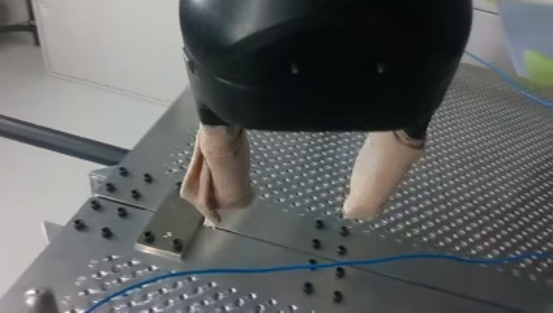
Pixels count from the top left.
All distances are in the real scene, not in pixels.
The segment joining the spot at pixel (171, 50) and the spot at pixel (312, 296) has a length of 154 cm.
Between the spot at pixel (188, 144) and the spot at pixel (171, 50), the one closer to the camera is the spot at pixel (188, 144).
A string stretched from the spot at pixel (133, 294) to the spot at pixel (188, 144) would measure 23 cm.
From the viewpoint of this photo, the spot at pixel (312, 296) is 39 cm away.
Seen from the camera, the spot at pixel (239, 253) lies at a depth of 41 cm.
In camera coordinates, the spot at pixel (133, 294) has a depth of 36 cm.
